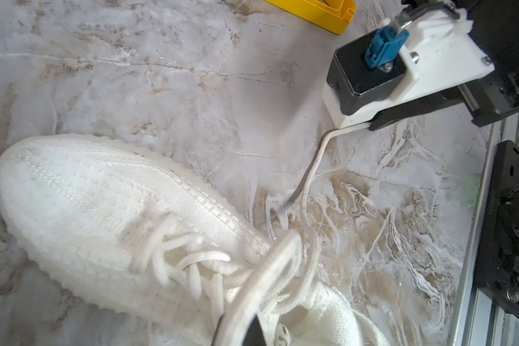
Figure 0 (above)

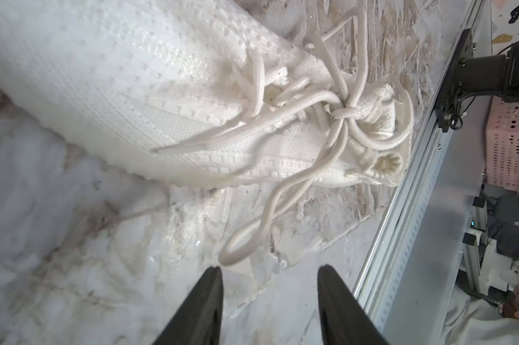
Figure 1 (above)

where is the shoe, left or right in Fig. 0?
left

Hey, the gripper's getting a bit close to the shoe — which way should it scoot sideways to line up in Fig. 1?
left

